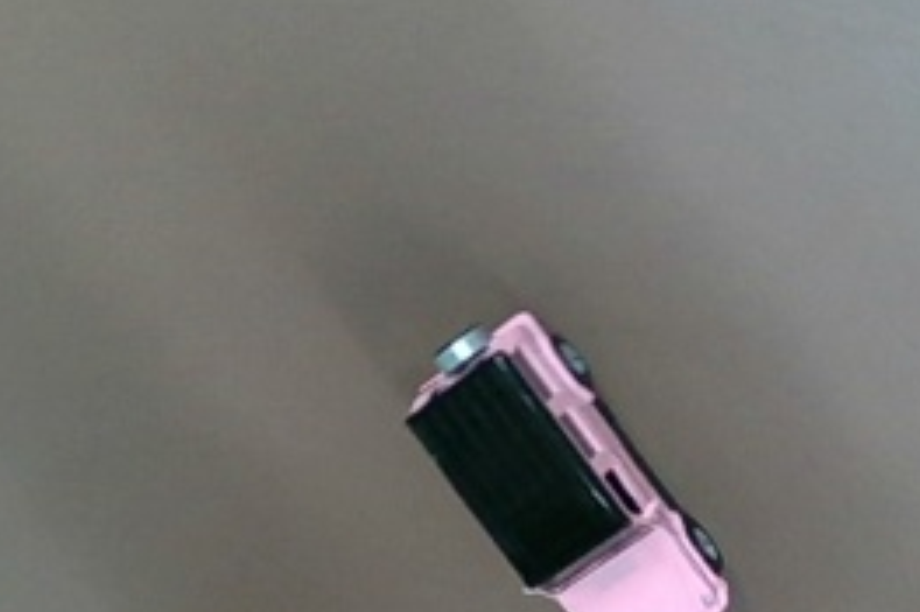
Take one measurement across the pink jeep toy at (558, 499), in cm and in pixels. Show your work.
True size ≈ 5.5 cm
Opposite edges: (499, 543), (632, 446)
Apparent size = sqrt((632 - 499)^2 + (543 - 446)^2) = 165 px
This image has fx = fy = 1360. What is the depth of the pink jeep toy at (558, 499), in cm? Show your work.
Distance = focal length * true size / apparent size = 1360 * 5.5 / 165 = 45.3 cm
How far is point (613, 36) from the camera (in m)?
0.446
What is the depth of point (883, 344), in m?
0.452
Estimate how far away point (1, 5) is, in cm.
48.6
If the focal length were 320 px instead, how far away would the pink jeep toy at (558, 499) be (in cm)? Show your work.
Distance = focal length * true size / apparent size = 320 * 5.5 / 165 = 10.7 cm
